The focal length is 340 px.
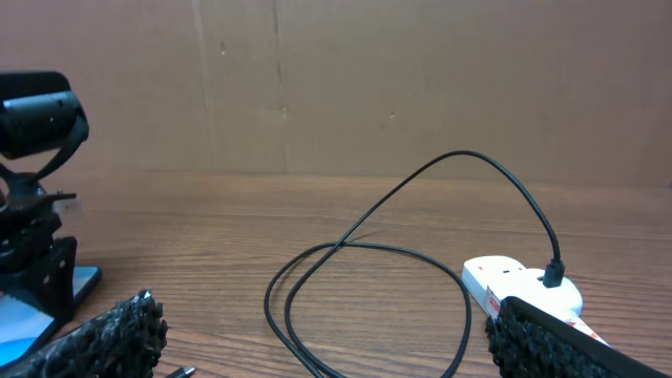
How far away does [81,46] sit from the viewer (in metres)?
0.615

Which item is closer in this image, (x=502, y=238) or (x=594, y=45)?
(x=502, y=238)

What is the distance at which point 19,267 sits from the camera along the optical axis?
0.276 meters

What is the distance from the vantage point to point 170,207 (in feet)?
1.785

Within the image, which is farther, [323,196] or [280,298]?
[323,196]

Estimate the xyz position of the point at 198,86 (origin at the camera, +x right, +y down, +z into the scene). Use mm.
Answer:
(-242, -182, 613)

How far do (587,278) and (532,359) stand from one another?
0.379 metres

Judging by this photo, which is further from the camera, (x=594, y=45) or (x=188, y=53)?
(x=188, y=53)

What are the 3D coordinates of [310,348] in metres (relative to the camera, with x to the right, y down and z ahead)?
(-0.020, 0.142, 0.301)

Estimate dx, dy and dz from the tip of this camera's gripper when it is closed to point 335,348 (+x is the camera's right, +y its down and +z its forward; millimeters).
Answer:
(2, 107, 205)

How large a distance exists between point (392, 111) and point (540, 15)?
0.254m

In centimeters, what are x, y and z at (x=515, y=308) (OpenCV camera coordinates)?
(4.6, 3.1, 8.6)

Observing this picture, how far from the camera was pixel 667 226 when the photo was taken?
0.459 m

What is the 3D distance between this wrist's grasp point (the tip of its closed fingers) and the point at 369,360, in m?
0.226

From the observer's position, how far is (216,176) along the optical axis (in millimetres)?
650

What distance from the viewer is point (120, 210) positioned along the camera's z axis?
0.537m

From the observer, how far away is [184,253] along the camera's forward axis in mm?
432

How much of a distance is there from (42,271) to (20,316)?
80 millimetres

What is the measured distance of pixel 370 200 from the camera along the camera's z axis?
549mm

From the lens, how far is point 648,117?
52.8 centimetres

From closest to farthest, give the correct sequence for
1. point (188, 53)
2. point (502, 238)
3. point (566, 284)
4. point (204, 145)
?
point (566, 284), point (502, 238), point (188, 53), point (204, 145)

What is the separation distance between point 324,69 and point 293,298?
0.382m

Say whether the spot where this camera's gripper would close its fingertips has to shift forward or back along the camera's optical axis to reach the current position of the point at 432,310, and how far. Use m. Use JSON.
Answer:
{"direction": "forward", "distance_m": 0.242}

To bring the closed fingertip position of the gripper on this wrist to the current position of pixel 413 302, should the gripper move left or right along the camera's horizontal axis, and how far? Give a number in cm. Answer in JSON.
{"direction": "right", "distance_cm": 8.2}

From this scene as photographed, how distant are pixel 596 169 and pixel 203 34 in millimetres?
707

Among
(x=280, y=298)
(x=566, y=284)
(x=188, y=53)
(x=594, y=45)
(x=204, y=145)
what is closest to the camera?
(x=566, y=284)

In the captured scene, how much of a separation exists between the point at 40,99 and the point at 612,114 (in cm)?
73.3
